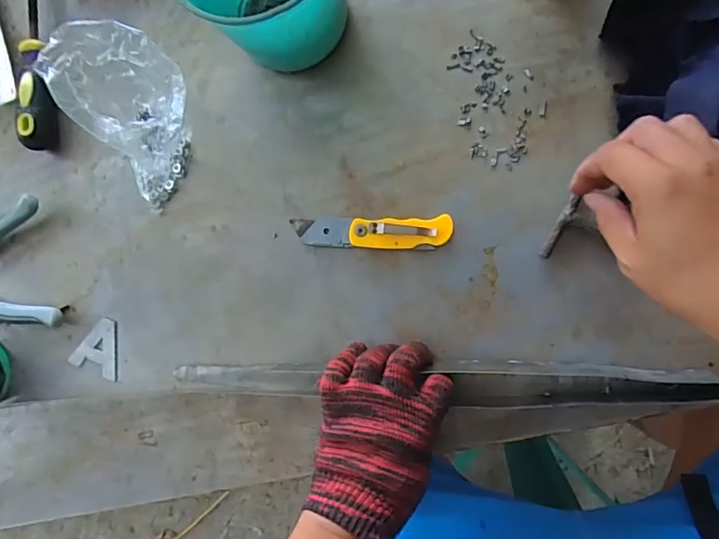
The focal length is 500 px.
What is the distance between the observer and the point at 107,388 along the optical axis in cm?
49.1

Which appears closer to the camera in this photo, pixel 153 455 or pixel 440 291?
pixel 440 291

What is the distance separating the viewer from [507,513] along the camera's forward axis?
1.502 feet

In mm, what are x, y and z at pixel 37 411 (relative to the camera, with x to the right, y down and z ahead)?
(-310, 137, 505)

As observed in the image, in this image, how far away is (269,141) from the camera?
476mm

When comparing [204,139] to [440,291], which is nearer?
[440,291]

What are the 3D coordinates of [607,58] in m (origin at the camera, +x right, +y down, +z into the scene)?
(0.213, -0.181, 0.413)

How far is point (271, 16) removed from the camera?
37.4cm

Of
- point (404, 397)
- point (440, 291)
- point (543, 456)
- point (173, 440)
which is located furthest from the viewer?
point (543, 456)

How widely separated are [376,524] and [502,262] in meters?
0.230

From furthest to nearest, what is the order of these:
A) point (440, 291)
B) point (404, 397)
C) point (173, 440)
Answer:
point (173, 440) → point (440, 291) → point (404, 397)

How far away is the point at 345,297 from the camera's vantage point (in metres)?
0.456

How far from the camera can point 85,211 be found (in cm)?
51.3

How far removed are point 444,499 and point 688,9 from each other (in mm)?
487

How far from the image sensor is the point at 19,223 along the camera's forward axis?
0.516 m

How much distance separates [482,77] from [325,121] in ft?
0.485

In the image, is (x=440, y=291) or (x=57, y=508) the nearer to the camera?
(x=440, y=291)

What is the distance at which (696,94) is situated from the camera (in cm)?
37.3

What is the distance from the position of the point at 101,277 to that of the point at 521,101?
42.8cm

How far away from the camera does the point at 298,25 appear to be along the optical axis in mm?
393

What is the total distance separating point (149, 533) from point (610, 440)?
1.152 meters

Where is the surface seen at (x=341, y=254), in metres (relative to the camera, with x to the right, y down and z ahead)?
(-0.015, -0.014, 0.455)

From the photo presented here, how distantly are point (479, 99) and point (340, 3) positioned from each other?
145 millimetres
